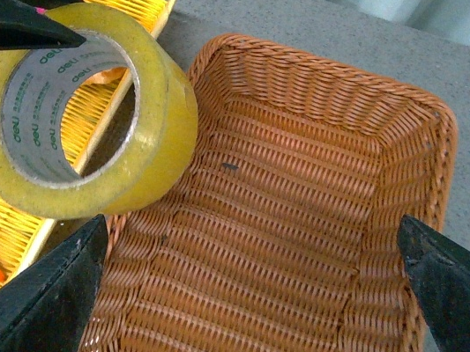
distance gripper fingertips→the basket near x=266, y=253, in m? Format: JSON
Answer:
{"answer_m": 0.23}
With respect to the gripper, is the tape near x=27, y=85 located on the left or on the right? Format: JSON
Answer:
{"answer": "left"}
How far is the tape beyond where the jaws currently end, along the gripper axis, in m? Format: JSON
Answer:
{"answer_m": 0.11}
